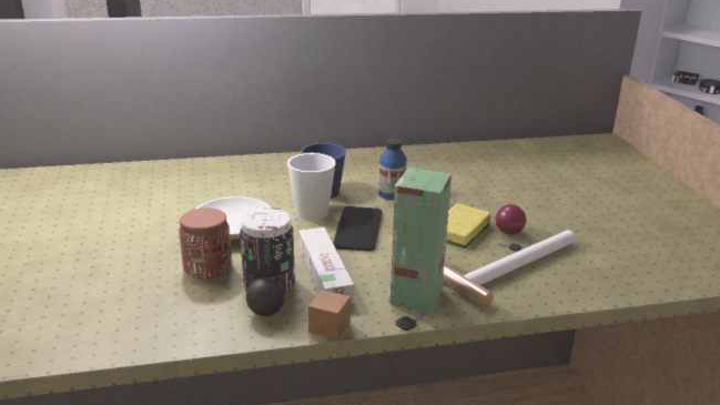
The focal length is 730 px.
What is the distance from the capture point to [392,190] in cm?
145.9

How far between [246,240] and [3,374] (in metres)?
0.368

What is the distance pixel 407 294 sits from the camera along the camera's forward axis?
111.9 centimetres

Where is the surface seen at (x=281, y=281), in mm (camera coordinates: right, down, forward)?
(-122, 123, 1141)

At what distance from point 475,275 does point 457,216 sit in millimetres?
202

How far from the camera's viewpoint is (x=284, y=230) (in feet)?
3.654

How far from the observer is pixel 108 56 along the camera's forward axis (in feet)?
5.015

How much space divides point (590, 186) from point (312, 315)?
2.518 feet

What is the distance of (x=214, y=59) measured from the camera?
1574mm

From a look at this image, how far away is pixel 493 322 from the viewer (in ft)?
3.605

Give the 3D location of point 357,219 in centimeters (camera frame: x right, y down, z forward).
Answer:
(-0.4, 3.2, 137.6)

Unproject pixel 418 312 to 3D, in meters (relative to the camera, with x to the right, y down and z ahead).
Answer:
(0.091, 0.169, 1.120)

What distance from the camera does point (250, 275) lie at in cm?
113.8

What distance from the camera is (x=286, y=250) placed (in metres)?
1.127

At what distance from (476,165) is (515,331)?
592mm

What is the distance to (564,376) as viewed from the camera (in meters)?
2.130
